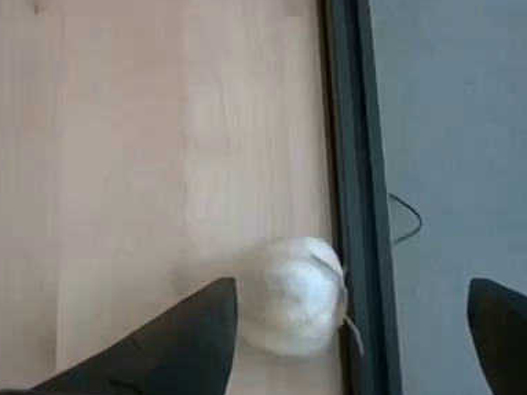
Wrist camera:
From the fingertips, the distance to the small white garlic bulb at <288, 296> comes to 0.045 m.
The straight-line distance between the gripper tips and the dark rail at <350, 136> is 0.104 m.
